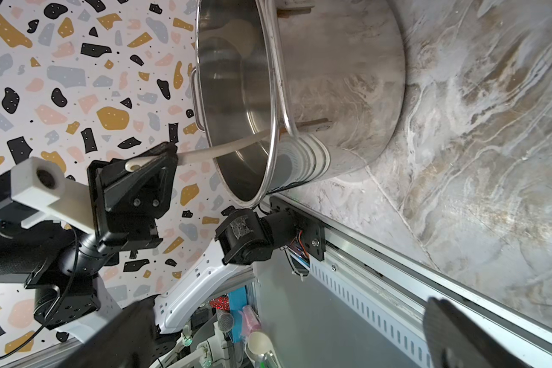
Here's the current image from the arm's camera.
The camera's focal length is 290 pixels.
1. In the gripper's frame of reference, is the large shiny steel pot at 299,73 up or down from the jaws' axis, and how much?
Shift 3.4 centimeters up.
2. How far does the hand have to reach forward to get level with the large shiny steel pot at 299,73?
18.0 centimeters along the approach axis.
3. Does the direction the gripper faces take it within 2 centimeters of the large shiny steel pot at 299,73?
No
